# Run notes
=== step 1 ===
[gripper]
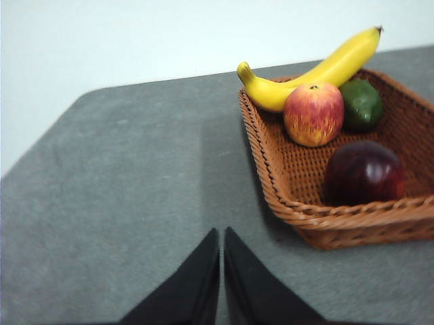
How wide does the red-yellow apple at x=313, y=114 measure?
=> 67 millimetres
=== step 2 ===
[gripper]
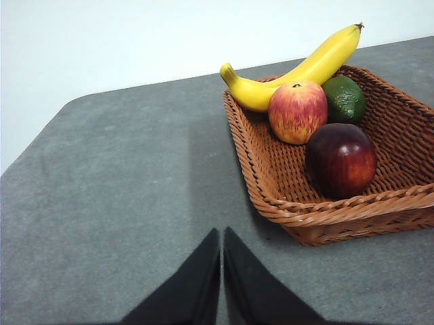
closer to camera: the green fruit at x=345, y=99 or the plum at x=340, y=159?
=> the plum
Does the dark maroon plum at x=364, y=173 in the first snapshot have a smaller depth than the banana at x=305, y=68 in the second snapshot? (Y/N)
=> Y
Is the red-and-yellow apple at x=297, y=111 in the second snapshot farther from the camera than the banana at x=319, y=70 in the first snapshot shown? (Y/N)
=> N
